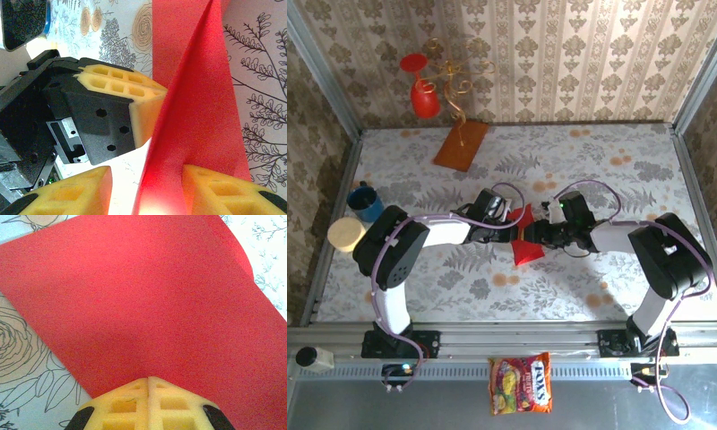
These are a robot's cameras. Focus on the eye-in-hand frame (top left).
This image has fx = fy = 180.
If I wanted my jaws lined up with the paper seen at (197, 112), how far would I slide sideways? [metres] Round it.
Maybe 0.03 m right.
